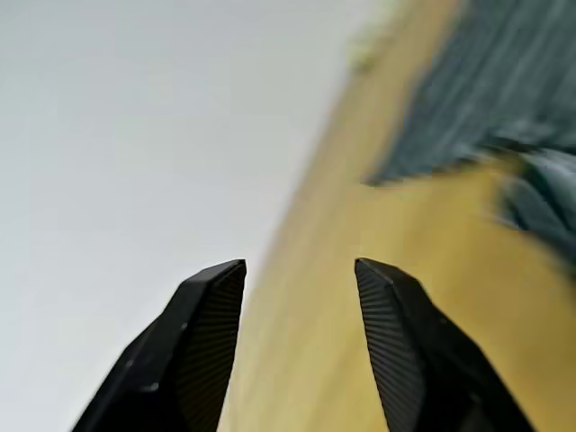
Input: Check whether the distance from the camera to pixel (365,286) exceeds 220 mm. Reply YES or NO.
Output: NO
Input: Give me the depth of pixel (417,286). Answer in mm.
Output: 72
Input: What's the camera's distance to pixel (391,289)? Answer in mm.
Output: 71
Input: Depth of pixel (393,287) from the viewer? Answer in mm.
Output: 71
